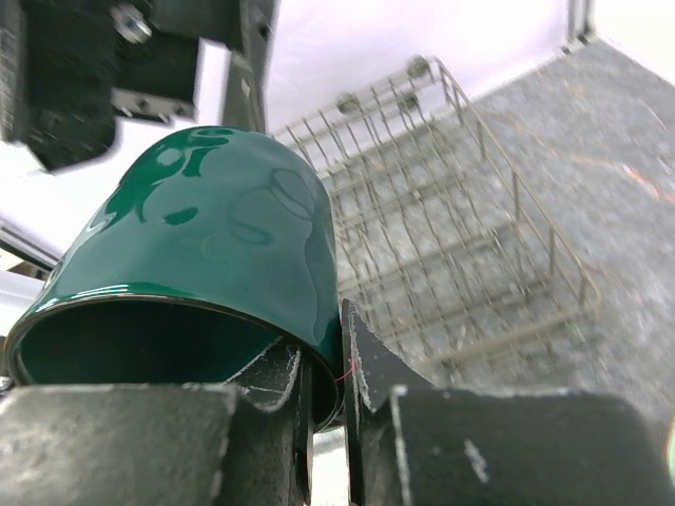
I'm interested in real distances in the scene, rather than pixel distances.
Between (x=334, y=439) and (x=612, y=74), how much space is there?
0.612 m

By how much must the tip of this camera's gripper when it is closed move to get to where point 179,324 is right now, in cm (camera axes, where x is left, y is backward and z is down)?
(6.1, -1.6, 0.8)

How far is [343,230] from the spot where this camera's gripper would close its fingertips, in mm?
473

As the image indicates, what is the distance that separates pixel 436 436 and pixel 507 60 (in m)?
0.802

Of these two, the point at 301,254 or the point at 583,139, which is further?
the point at 583,139

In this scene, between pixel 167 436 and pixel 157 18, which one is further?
pixel 157 18

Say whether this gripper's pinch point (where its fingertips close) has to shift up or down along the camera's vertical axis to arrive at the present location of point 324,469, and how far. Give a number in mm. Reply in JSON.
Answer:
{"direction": "down", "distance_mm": 212}

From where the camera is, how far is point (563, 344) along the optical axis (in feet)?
1.356

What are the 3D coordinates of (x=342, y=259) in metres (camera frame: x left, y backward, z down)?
(-0.009, -0.588, 0.008)

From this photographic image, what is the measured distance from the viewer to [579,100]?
1.872 ft

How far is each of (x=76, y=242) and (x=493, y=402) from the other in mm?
112

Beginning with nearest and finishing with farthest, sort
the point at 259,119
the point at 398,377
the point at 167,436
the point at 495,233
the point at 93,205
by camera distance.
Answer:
the point at 167,436 → the point at 398,377 → the point at 259,119 → the point at 495,233 → the point at 93,205

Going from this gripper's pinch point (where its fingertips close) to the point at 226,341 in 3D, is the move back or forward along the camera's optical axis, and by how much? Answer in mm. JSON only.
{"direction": "forward", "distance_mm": 19}

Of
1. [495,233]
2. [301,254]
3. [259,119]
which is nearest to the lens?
[301,254]

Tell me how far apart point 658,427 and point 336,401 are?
0.378 m

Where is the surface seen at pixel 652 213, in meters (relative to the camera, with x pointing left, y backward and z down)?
(-0.347, -0.447, -0.044)

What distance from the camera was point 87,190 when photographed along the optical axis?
0.702 meters

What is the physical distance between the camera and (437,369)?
1.474 ft

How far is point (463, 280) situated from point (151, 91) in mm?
388

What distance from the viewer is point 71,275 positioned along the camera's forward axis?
0.094 m

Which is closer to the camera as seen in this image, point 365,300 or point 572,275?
point 572,275

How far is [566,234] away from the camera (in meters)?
0.473

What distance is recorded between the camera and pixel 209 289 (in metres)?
0.090

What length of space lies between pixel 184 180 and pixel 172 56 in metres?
0.153

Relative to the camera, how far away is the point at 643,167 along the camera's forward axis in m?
0.479

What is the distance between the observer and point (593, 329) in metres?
0.409

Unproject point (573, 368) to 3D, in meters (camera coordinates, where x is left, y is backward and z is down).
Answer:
(-0.231, -0.398, 0.112)
